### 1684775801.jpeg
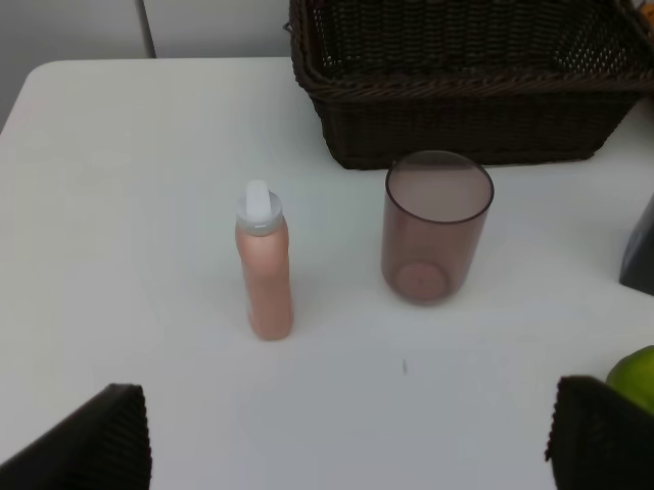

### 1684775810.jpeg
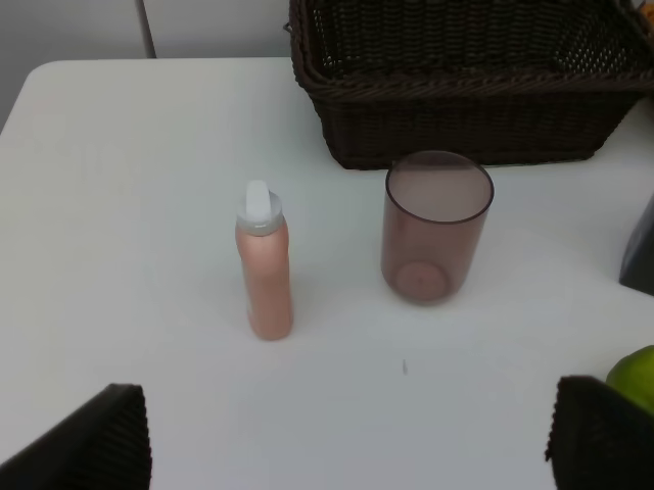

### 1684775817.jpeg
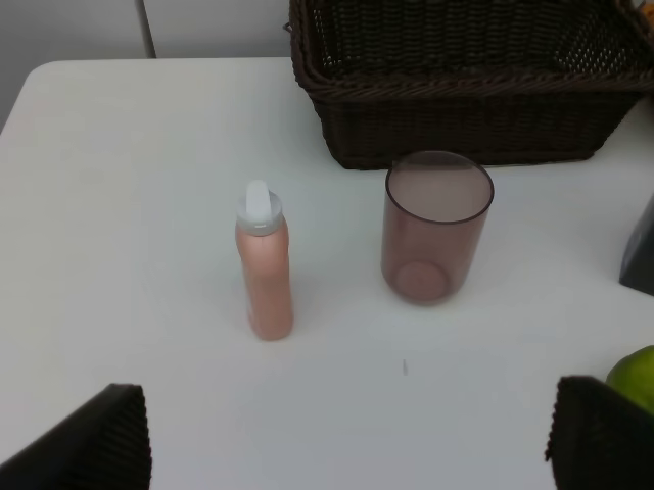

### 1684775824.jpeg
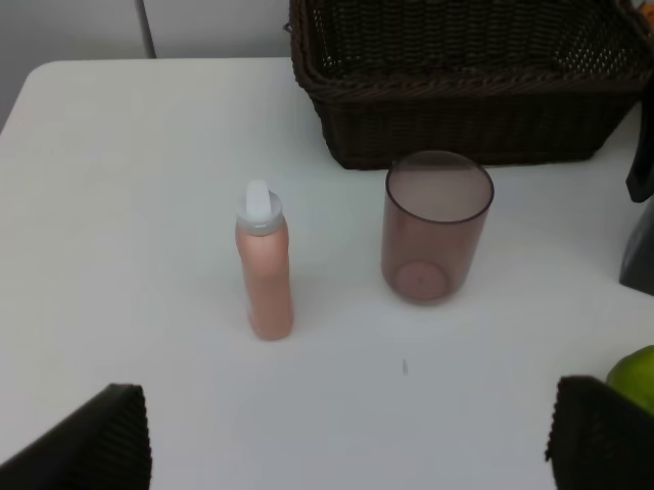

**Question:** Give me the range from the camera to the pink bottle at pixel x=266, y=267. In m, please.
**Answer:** I'd say 0.38 m.

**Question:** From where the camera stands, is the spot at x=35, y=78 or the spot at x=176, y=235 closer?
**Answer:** The spot at x=176, y=235 is nearer the lens.

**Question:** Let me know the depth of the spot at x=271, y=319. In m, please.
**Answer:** Its depth is about 0.42 m.

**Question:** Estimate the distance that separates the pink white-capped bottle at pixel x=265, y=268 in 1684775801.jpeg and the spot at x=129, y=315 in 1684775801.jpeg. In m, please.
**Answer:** Around 0.13 m.

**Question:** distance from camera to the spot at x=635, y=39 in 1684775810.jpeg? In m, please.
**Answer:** Roughly 0.53 m from the viewpoint.

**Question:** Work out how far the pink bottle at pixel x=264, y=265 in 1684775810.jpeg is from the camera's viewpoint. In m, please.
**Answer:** The depth is 0.38 m.

